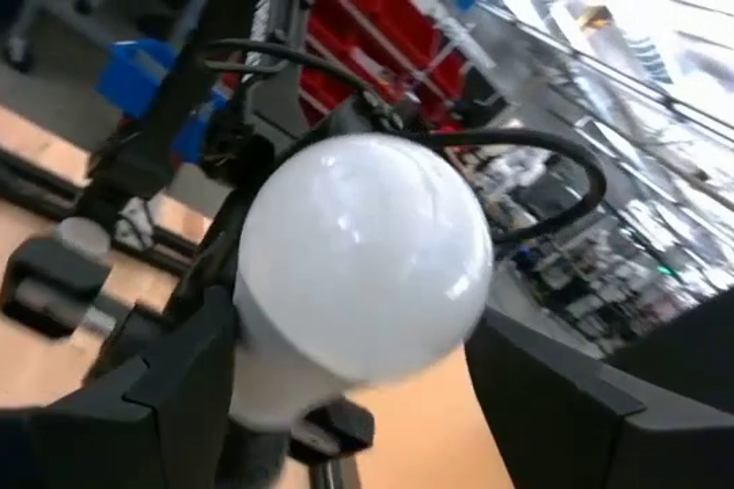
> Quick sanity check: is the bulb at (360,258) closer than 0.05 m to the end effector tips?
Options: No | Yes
Yes
